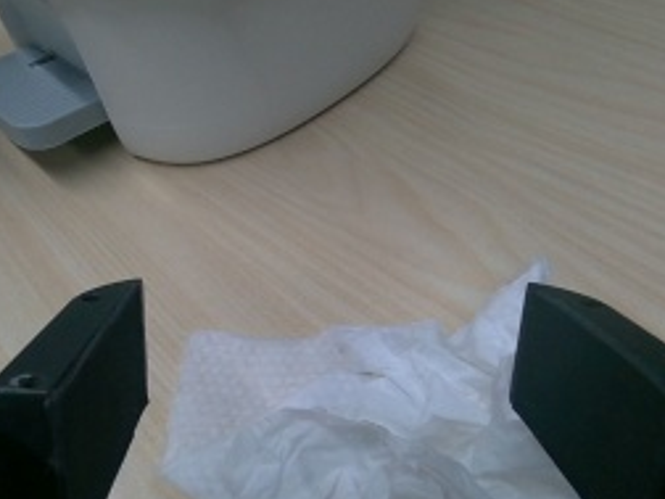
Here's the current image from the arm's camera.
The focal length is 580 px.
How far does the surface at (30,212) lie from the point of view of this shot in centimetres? Roughly 22.1 centimetres
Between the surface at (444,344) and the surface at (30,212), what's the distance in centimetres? Roughly 16.7 centimetres
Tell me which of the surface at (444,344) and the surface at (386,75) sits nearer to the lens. The surface at (444,344)
